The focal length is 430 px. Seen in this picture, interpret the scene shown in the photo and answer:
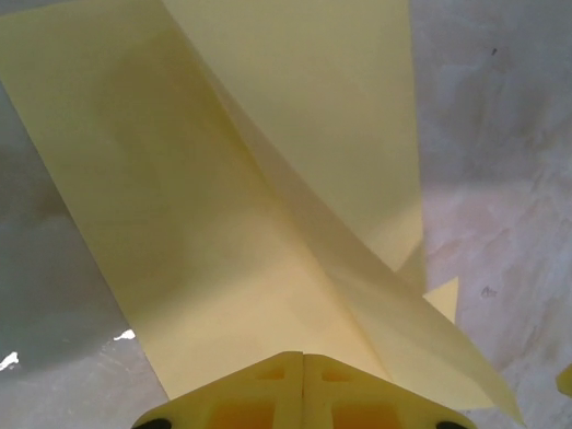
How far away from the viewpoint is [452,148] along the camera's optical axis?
146mm

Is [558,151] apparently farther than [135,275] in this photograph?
Yes

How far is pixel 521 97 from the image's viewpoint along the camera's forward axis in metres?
0.161

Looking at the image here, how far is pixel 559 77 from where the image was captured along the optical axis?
17.3 centimetres

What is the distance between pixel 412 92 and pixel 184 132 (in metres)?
0.071

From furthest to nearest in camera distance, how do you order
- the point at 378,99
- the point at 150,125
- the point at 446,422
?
1. the point at 378,99
2. the point at 150,125
3. the point at 446,422

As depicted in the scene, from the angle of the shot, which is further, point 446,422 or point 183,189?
point 183,189

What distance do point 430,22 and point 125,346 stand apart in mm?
118

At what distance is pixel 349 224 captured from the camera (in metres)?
0.127

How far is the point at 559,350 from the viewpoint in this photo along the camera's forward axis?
27.5 centimetres

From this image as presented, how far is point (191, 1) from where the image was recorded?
8.4 centimetres

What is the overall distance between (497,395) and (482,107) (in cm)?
16.9

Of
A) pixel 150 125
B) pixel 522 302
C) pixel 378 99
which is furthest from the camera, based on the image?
pixel 522 302

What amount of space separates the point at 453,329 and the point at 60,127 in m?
0.168

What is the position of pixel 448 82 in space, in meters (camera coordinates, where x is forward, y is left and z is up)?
(0.135, -0.052, 0.042)

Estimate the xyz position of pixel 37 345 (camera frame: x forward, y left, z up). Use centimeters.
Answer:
(8.7, 5.0, -2.6)

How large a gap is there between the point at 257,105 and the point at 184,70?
19 mm

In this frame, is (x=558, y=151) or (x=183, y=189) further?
(x=558, y=151)

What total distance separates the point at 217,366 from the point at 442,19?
118mm

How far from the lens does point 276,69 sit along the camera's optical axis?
9.9 centimetres

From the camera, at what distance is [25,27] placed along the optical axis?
7.1 cm

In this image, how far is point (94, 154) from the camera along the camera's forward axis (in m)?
0.083

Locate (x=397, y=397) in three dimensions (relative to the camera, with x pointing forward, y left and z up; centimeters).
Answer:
(7.1, -1.9, -3.1)
